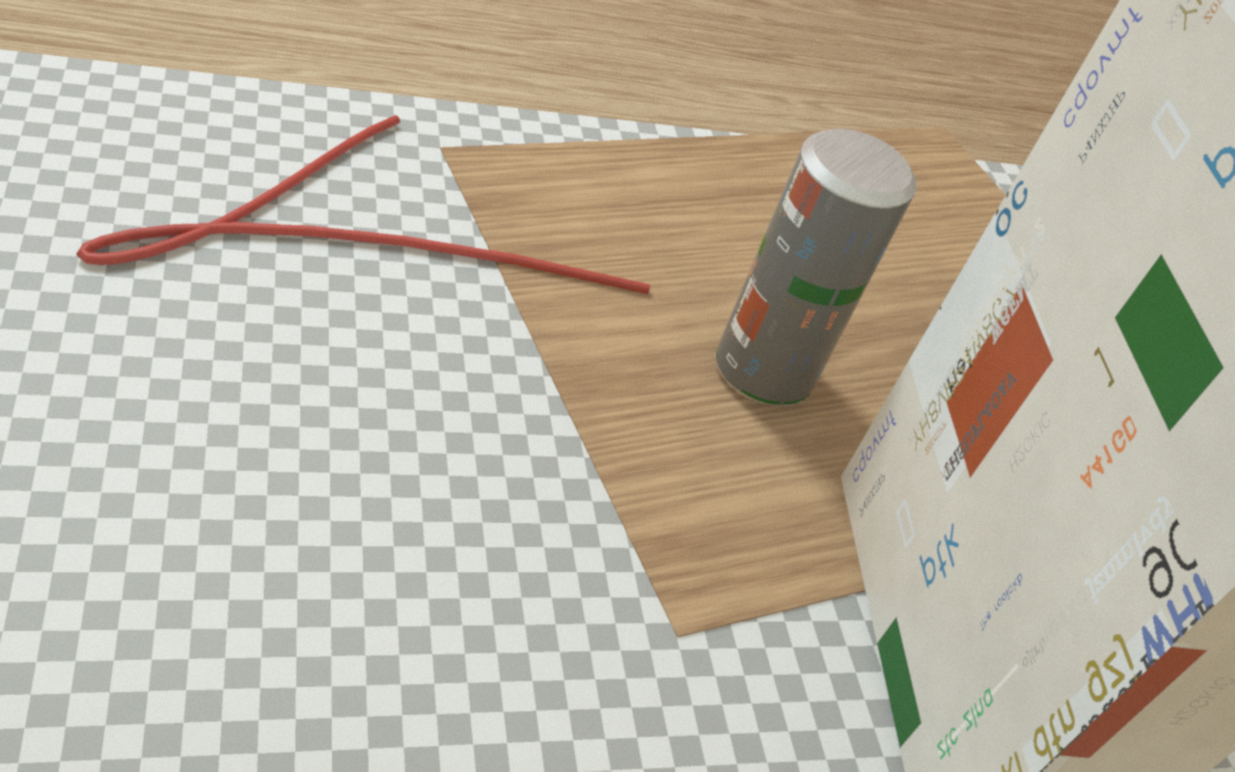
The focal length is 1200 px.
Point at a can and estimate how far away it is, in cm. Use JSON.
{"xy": [813, 264], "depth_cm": 53.0}
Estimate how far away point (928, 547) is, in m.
0.476
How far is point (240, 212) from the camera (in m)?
0.593
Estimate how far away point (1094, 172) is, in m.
0.399
